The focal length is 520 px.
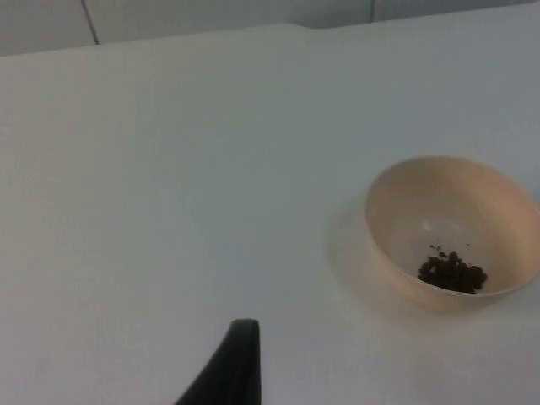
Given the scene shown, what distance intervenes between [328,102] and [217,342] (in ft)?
1.098

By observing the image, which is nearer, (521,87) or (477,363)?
(477,363)

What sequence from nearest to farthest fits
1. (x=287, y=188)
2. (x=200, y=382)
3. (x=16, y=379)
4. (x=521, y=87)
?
(x=200, y=382)
(x=16, y=379)
(x=287, y=188)
(x=521, y=87)

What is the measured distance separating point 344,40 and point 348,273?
1.260 ft

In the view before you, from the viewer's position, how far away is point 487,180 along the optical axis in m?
0.459

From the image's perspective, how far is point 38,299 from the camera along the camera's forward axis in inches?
17.72

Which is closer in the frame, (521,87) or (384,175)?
(384,175)

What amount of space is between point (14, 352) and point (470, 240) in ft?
1.328

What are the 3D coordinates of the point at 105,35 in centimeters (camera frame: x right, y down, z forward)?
(-22.5, -23.8, 70.3)

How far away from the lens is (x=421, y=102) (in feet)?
2.053

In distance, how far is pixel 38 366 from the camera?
411 mm

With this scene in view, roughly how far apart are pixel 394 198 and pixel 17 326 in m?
0.343

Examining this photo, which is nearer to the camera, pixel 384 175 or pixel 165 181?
pixel 384 175

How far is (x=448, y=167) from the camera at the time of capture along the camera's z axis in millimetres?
467

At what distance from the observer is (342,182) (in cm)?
54.1

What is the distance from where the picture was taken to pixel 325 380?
40.4cm

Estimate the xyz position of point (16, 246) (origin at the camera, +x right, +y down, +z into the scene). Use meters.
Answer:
(-0.240, 0.033, 0.488)

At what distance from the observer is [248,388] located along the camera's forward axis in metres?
0.090

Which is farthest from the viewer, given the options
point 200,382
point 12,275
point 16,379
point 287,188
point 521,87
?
point 521,87

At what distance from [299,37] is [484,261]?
412mm

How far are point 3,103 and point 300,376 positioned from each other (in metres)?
0.488

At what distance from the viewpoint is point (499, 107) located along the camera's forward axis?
619 mm

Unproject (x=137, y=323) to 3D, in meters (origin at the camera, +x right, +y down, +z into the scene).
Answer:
(-0.114, 0.094, 0.435)
